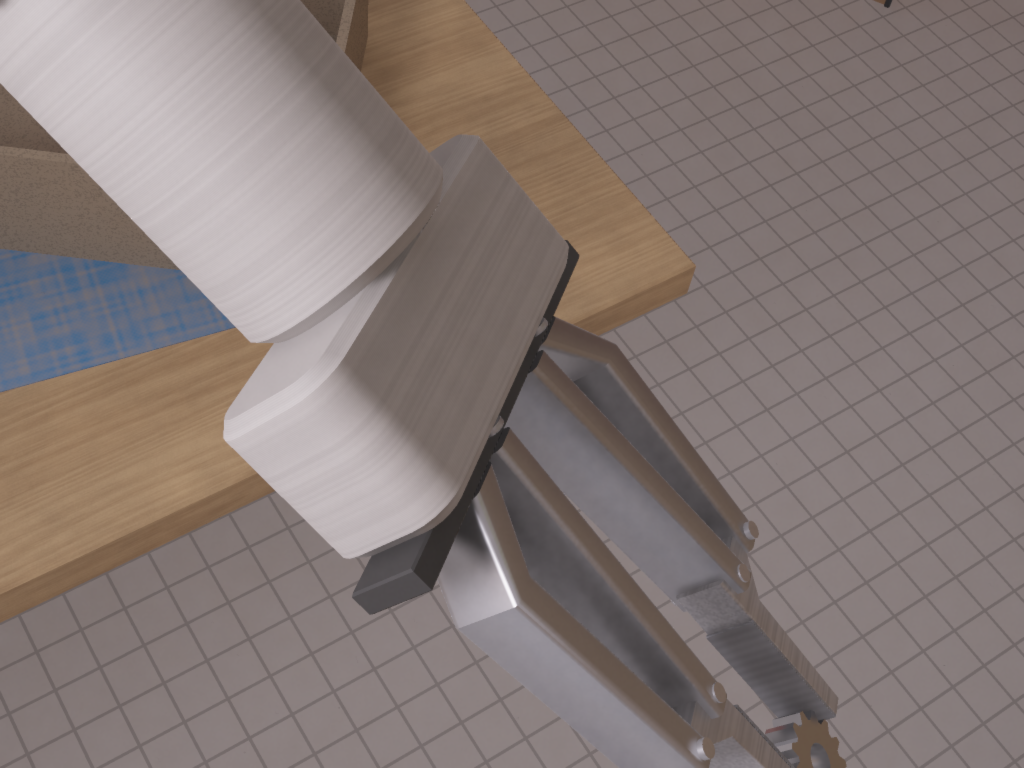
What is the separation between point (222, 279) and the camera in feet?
0.823

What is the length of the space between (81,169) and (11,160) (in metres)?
0.034

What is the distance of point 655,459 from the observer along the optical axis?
12.84 inches

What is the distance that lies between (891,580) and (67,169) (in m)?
1.277

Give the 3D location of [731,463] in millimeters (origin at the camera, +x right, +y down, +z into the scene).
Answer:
(285, 103, 1755)

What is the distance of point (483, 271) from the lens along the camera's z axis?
277 mm

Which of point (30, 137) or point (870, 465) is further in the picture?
point (870, 465)

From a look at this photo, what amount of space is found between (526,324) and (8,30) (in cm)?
11.3

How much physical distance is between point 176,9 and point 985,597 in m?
1.623

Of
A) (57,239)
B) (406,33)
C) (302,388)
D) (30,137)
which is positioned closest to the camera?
(302,388)

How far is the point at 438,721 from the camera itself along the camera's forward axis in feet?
4.997

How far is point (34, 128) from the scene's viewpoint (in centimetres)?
76.9

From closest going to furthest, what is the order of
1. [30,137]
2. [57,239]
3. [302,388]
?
[302,388]
[57,239]
[30,137]

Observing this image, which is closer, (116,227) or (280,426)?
(280,426)

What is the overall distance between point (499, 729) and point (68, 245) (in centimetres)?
95.8

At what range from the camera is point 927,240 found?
201.1 cm

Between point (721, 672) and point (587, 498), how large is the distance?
1335 millimetres

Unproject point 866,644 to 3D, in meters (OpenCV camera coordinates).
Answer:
(0.428, 0.314, 1.629)

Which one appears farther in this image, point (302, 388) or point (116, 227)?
point (116, 227)

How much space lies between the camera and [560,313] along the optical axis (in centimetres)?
73.7

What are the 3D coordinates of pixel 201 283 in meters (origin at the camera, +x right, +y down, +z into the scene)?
(-0.059, -0.019, 0.257)

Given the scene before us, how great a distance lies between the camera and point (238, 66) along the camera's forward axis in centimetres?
23.5

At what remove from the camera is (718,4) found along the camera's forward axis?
7.435 ft
